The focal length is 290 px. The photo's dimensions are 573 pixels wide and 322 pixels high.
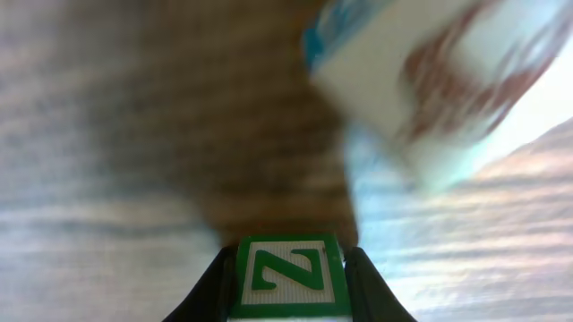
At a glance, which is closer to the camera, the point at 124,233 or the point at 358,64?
the point at 358,64

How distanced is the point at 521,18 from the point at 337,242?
7.1 cm

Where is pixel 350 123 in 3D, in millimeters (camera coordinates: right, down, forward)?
(16, -10, 73)

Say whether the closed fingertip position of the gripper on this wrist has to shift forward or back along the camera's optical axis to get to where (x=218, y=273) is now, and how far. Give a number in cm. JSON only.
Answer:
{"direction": "back", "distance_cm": 2.0}

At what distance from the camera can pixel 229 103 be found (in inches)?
2.75

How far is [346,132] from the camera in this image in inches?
2.94

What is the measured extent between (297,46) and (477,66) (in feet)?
0.137

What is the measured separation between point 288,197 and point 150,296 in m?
0.071

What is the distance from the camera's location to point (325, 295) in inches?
2.93

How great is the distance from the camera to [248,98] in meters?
0.069

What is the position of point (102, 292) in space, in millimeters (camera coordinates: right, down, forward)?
(-70, 49, 108)

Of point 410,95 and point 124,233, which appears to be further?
point 124,233

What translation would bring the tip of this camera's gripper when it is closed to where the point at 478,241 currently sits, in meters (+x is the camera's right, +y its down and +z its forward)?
(0.065, -0.007, 0.002)

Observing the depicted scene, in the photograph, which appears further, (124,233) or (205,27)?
(124,233)

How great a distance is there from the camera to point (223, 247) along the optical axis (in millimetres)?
96

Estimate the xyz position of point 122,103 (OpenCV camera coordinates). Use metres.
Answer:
(-0.040, -0.014, 0.069)

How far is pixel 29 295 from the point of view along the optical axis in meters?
0.108

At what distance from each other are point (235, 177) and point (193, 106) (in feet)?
0.074

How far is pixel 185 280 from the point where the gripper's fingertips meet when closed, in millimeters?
39

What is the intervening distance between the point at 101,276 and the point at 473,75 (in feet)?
0.430

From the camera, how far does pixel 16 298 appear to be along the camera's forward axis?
109mm

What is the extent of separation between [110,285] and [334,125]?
10.0 centimetres

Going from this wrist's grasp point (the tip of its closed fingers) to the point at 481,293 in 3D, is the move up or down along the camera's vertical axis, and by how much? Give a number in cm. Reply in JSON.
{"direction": "down", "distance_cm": 1.8}

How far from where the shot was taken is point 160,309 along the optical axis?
114 mm

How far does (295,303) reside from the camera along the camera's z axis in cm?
7.3
